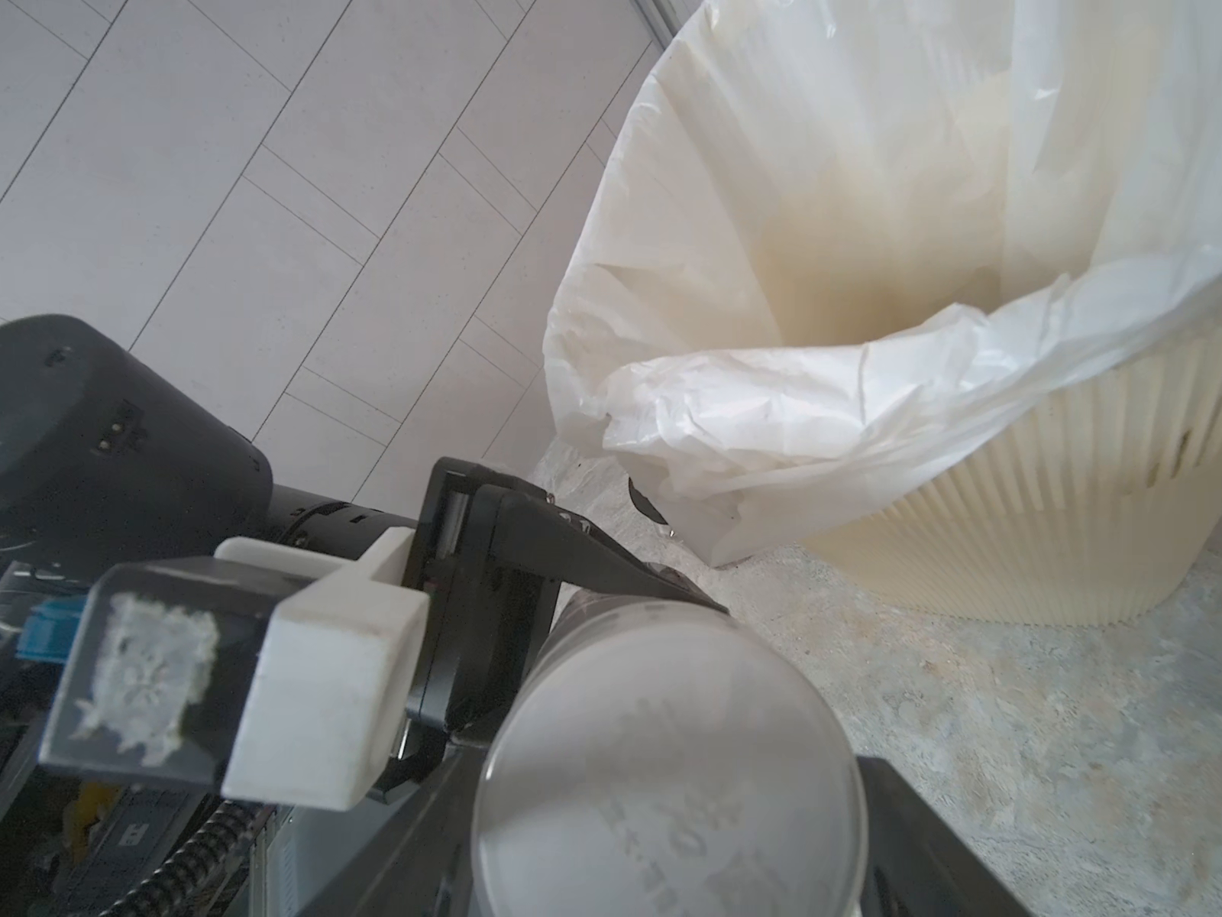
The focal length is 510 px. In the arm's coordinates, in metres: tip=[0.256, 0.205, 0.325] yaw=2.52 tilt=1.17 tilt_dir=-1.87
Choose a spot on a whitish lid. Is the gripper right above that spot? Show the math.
Whitish lid: pixel (665, 762)
Going straight down, the gripper lands at: (664, 780)
Gap right in the image ≈ 0.011 m
Gap up in the image ≈ 0.000 m
Image right, in the arm's axes = (cos(yaw), sin(yaw)) = (cos(2.52), sin(2.52)) = (-0.813, 0.582)
Image up, in the arm's axes = (-sin(yaw), cos(yaw)) = (-0.582, -0.813)
Move = gap right * image right + gap up * image up = 0.011 * (-0.813, 0.582) + 0.000 * (-0.582, -0.813) = (-0.009, 0.006) m
New position = tip + move = (0.256, 0.205) + (-0.009, 0.006) = (0.247, 0.211) m
Distance to move = sqrt((-0.009)^2 + 0.006^2) = 0.011 m
Lined up (within 0.02 m)? 0.011 < 0.02, so yes
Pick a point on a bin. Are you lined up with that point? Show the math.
Bin: pixel (1061, 526)
Going straight down, the gripper lands at: (664, 780)
Gap right in the image ≈ 0.083 m
Gap up in the image ≈ 0.082 m
Image right, in the arm's axes = (cos(yaw), sin(yaw)) = (cos(2.52), sin(2.52)) = (-0.813, 0.582)
Image up, in the arm's axes = (-sin(yaw), cos(yaw)) = (-0.582, -0.813)
Move = gap right * image right + gap up * image up = 0.083 * (-0.813, 0.582) + 0.082 * (-0.582, -0.813) = (-0.115, -0.018) m
New position = tip + move = (0.256, 0.205) + (-0.115, -0.018) = (0.141, 0.187) m
Distance to move = sqrt((-0.115)^2 + (-0.018)^2) = 0.116 m
Lined up (within 0.02 m)? 0.116 >= 0.02, so no
